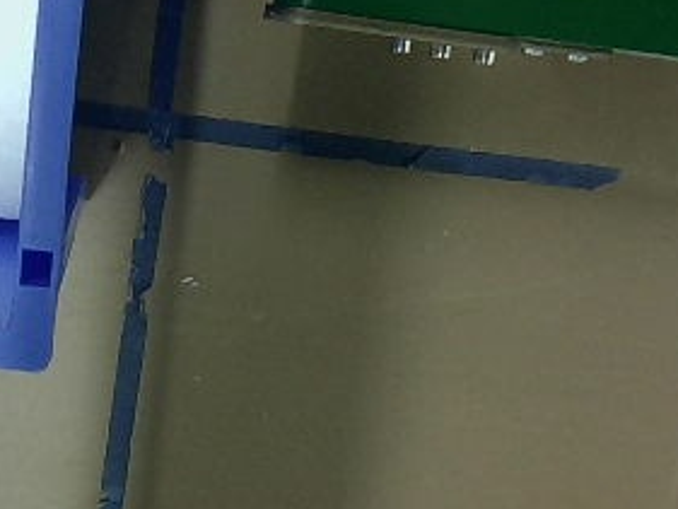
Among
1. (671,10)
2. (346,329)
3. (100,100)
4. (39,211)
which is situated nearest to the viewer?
(39,211)

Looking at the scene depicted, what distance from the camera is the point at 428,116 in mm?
445

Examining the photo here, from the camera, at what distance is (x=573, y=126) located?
1.493ft

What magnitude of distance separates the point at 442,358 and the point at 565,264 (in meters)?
0.062

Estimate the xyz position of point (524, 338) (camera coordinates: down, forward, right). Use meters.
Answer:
(0.034, 0.471, 0.074)

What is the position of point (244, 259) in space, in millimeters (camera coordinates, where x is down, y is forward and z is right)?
(2, 445, -38)

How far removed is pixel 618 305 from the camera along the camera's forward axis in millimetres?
474

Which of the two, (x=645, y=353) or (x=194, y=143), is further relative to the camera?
(x=645, y=353)

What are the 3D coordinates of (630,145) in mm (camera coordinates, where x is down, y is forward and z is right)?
(-43, 460, 114)

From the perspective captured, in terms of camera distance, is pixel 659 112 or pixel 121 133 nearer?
pixel 121 133

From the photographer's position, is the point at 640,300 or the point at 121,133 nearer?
the point at 121,133

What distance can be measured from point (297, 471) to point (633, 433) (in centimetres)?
14.0

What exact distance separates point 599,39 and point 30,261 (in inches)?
7.78

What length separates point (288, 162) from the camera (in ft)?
1.443

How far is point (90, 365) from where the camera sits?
1.457 ft

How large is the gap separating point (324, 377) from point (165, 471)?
7.6cm

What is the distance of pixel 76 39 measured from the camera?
28.7 cm

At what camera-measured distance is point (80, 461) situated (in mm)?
452

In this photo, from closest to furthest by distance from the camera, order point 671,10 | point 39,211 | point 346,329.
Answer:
point 39,211, point 671,10, point 346,329

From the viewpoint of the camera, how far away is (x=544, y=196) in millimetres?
459

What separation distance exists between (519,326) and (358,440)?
80 mm

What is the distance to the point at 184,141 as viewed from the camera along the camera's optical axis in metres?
0.431

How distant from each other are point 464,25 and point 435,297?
132mm
